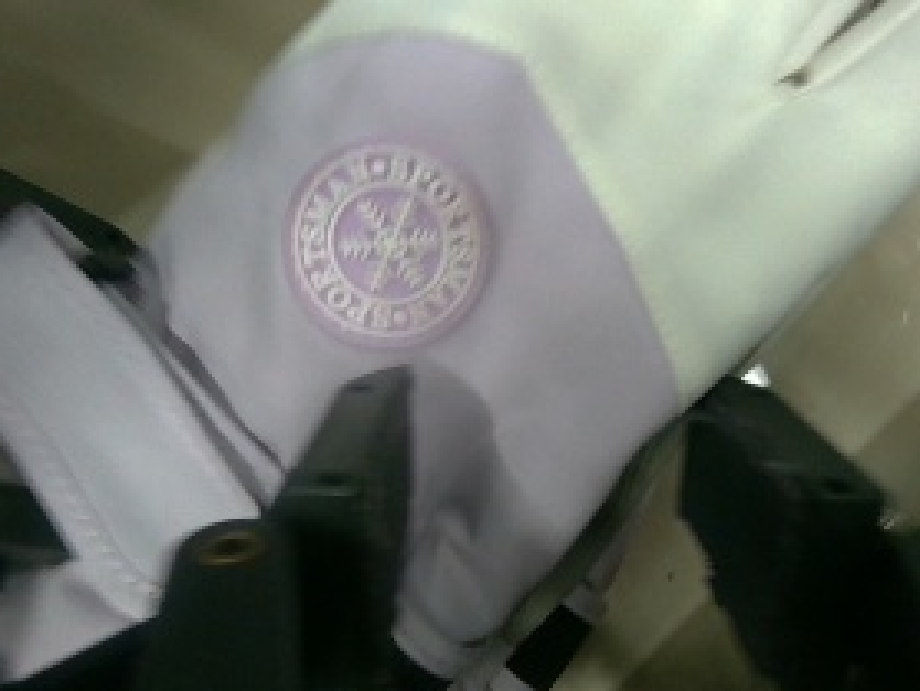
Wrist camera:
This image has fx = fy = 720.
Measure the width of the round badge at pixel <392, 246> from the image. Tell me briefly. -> Around 2.8 cm, I'd say.
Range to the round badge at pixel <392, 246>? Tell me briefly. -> Approximately 10.4 cm.
